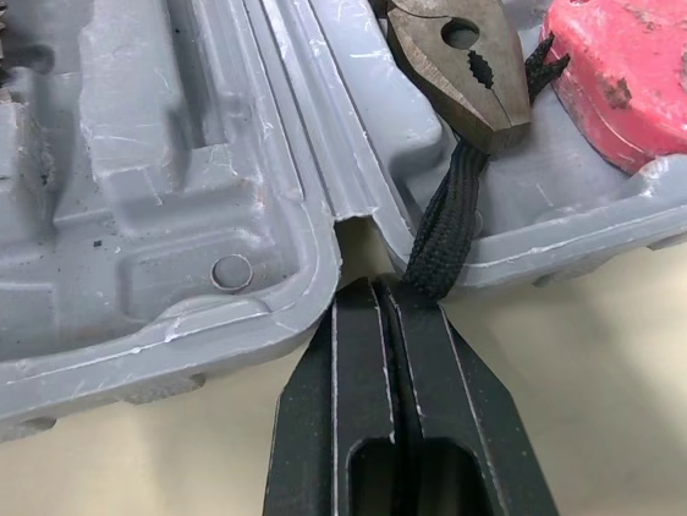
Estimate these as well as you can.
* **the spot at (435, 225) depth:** 0.087 meters
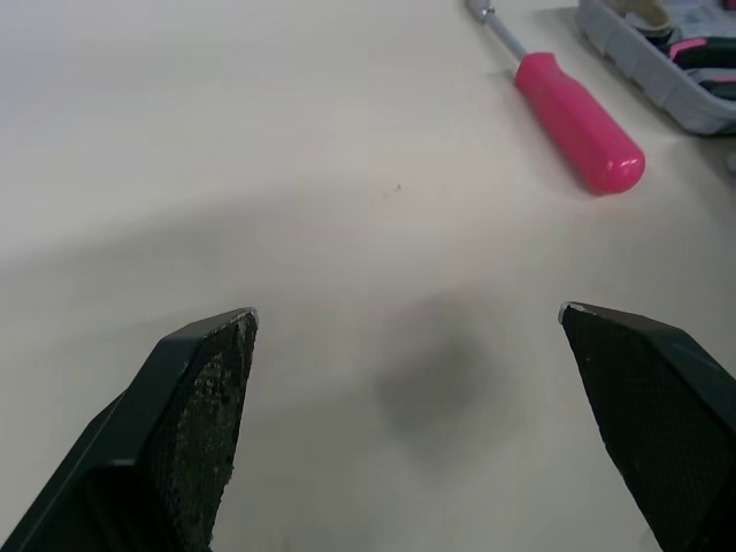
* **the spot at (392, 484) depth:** 0.108 meters
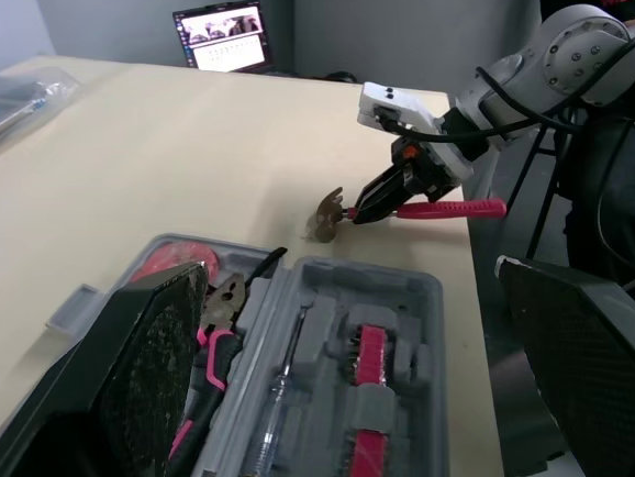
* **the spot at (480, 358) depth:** 0.297 meters
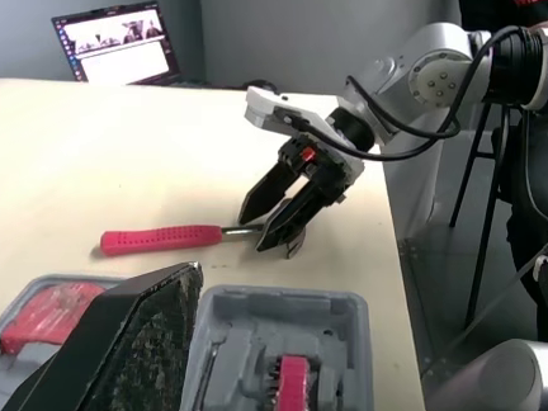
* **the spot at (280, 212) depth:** 0.421 meters
